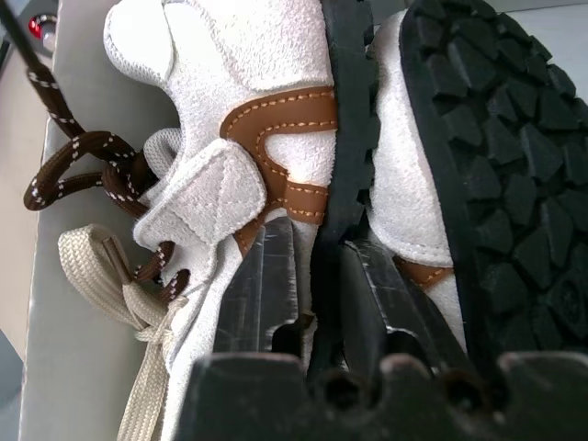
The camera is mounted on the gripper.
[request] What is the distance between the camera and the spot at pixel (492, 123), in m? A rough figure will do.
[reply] around 0.08 metres
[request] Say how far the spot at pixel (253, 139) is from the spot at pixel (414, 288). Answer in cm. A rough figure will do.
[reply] around 6 centimetres
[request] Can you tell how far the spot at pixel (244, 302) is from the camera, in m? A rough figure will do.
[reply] around 0.07 metres
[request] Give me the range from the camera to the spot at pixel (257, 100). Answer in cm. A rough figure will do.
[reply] around 9 centimetres
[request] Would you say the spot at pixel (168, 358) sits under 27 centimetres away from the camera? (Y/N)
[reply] Y
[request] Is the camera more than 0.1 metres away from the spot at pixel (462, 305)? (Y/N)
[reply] N
